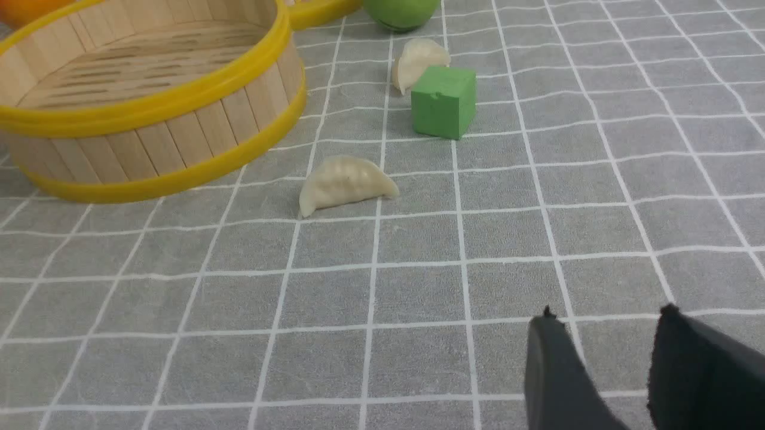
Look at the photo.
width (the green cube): 4.4 cm.
